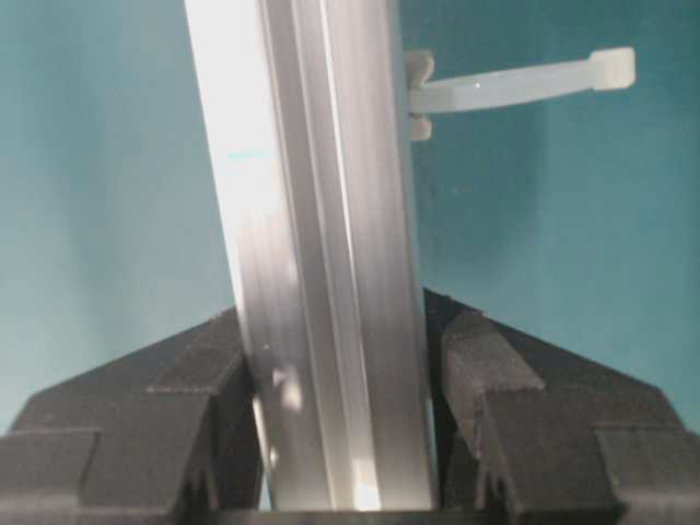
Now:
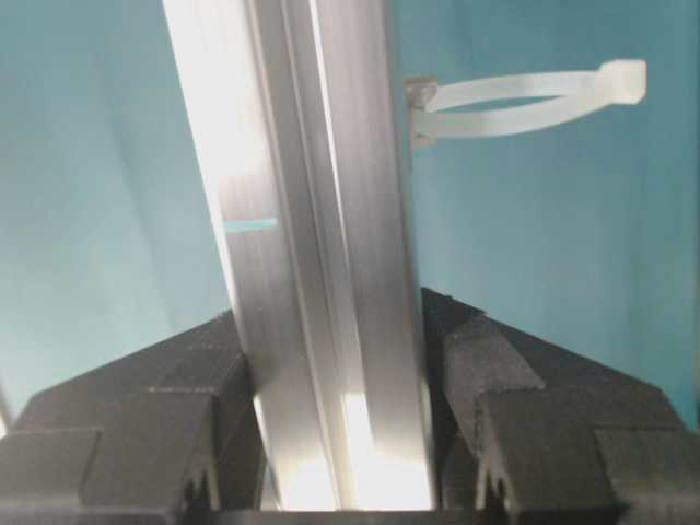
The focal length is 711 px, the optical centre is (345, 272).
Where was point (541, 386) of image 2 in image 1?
on the gripper
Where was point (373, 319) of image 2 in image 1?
moved
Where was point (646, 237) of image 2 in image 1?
hidden
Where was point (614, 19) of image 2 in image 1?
[630, 137]
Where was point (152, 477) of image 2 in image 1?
on the gripper
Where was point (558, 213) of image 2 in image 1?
hidden
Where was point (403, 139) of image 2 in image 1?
moved
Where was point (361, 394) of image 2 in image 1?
moved
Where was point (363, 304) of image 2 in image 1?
moved
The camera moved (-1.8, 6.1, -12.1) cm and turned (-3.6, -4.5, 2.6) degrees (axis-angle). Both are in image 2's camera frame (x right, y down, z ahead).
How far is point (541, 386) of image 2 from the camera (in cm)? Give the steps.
Match in image 1: it moves with the camera, so can't triangulate
Estimated depth ≈ 9.2 cm
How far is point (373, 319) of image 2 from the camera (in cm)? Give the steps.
Match in image 1: it moved, so can't triangulate
Estimated depth ≈ 10.9 cm
